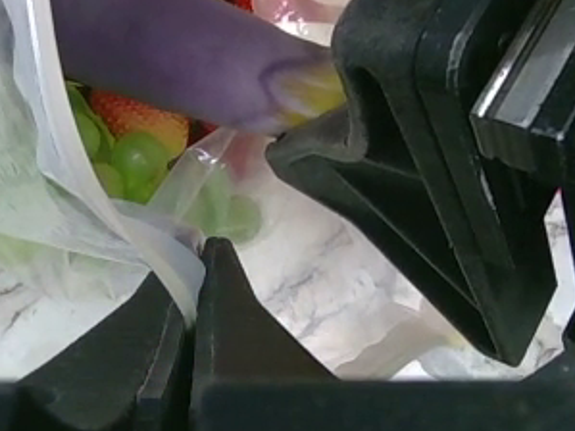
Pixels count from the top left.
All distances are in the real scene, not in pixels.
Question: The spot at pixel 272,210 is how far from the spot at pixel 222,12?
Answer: Around 6.4 inches

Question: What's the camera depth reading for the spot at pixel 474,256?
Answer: Around 5.0 inches

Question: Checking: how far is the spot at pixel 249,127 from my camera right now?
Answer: Around 7.6 inches

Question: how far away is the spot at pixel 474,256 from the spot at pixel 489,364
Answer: Around 11.2 inches

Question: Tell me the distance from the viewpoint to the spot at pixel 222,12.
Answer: Around 7.7 inches

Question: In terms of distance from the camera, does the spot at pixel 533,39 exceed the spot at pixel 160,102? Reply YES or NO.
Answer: NO

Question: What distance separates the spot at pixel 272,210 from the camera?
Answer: Around 13.8 inches

